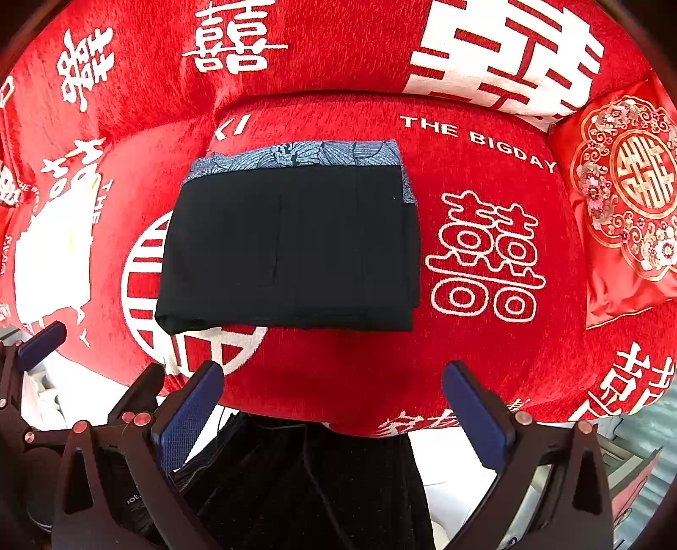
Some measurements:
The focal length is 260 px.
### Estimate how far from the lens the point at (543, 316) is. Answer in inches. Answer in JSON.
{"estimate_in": 11.1}

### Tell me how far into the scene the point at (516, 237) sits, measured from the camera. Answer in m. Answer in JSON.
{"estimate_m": 0.295}

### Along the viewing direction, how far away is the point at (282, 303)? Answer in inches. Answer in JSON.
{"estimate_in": 9.2}

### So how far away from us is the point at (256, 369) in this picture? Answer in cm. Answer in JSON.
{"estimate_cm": 30.4}

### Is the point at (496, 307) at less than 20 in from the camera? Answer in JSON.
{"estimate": true}

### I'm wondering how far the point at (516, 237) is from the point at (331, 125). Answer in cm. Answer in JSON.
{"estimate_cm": 31.6}

